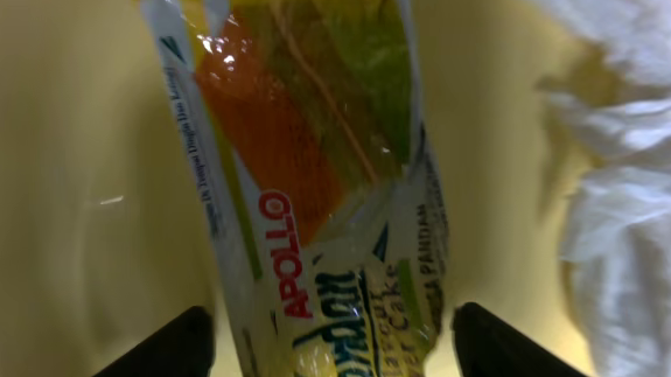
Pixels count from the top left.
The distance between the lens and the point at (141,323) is 9 cm.
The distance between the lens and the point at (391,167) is 8 cm.
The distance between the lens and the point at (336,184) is 8 cm.
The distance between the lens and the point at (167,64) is 7 cm.
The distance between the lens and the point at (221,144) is 8 cm.
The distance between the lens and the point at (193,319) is 8 cm.
